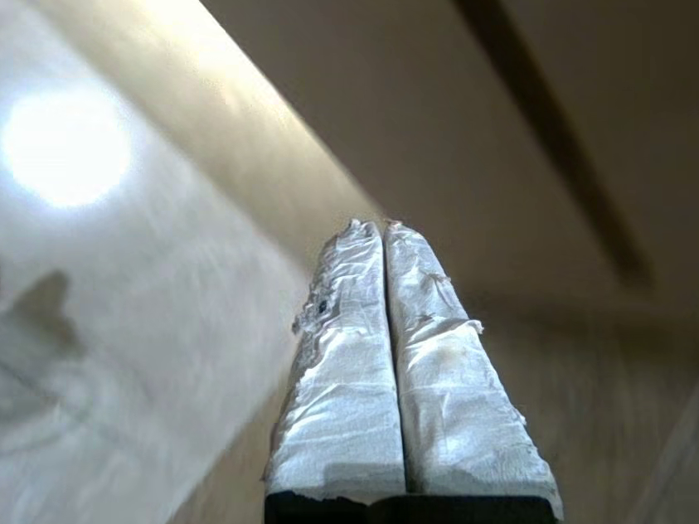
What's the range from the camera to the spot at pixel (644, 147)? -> ~313 millimetres.
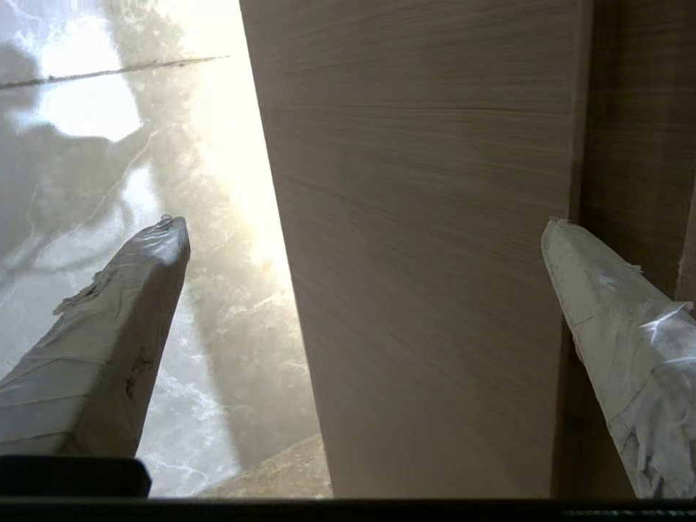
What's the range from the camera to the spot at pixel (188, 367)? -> ~564 millimetres.
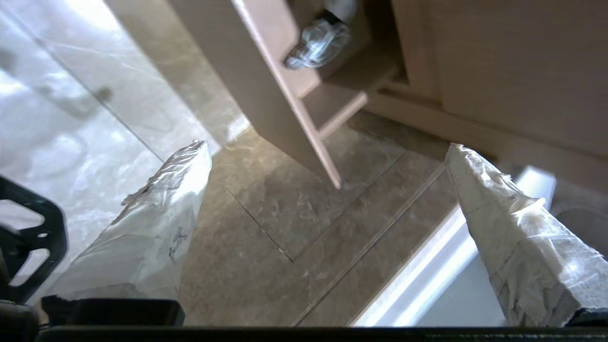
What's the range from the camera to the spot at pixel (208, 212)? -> ~696 millimetres.
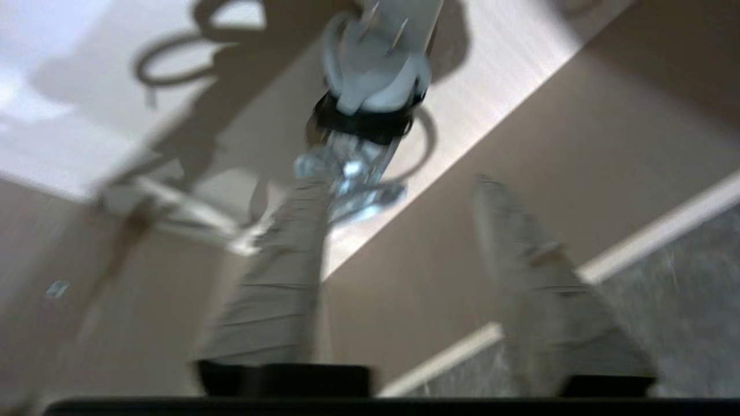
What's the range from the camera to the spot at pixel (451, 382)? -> ~356 millimetres.
